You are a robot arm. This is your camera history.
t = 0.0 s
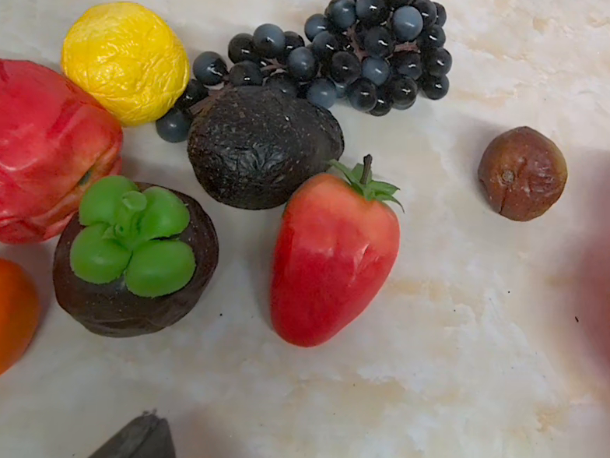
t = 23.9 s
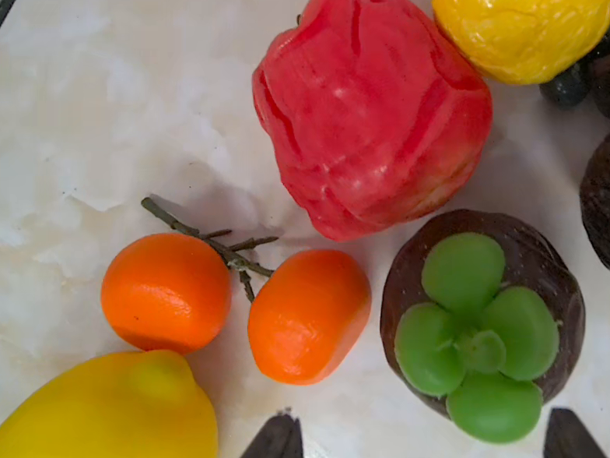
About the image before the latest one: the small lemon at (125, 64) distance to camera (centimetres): 26
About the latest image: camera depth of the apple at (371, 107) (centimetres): 13
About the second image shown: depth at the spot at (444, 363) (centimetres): 13
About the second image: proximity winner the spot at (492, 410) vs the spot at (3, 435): spot at (492, 410)
